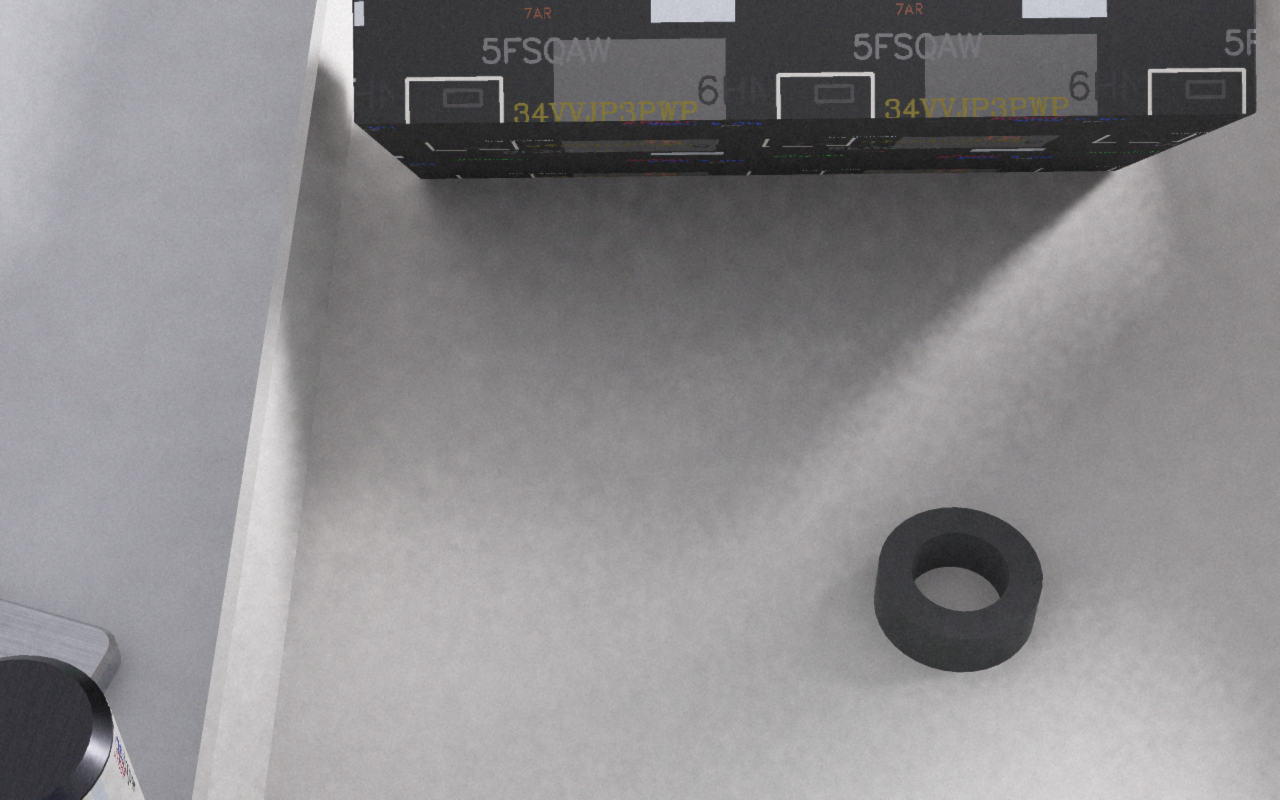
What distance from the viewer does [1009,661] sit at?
66.7 centimetres

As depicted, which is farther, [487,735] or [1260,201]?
[1260,201]

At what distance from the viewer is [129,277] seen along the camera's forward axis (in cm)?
79.2

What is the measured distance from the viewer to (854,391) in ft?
2.445

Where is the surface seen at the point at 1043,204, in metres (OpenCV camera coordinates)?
(0.161, -0.078, 0.810)

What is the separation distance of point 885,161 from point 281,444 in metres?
0.257

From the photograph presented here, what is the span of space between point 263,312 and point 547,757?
0.230 m

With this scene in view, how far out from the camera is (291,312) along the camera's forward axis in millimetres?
695

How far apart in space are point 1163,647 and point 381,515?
0.269 m

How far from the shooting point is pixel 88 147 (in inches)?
33.14

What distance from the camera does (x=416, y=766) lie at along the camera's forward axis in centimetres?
64.2

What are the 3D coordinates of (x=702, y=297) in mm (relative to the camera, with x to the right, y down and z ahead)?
(24, -39, 778)

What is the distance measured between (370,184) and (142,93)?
4.71 inches

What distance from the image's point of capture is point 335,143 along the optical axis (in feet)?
2.625

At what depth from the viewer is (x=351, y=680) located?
0.664 metres

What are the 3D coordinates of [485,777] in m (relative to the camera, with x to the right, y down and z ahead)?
(-0.049, 0.119, 0.640)

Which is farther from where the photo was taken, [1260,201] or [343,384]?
[1260,201]

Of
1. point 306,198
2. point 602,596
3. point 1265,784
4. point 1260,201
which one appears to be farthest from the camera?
point 1260,201

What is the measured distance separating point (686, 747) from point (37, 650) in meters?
0.214

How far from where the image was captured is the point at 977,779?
2.092 feet

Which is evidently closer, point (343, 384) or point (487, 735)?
point (487, 735)

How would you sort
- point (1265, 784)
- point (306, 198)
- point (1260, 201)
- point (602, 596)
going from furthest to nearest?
point (1260, 201) → point (306, 198) → point (602, 596) → point (1265, 784)

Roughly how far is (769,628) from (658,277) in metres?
0.168
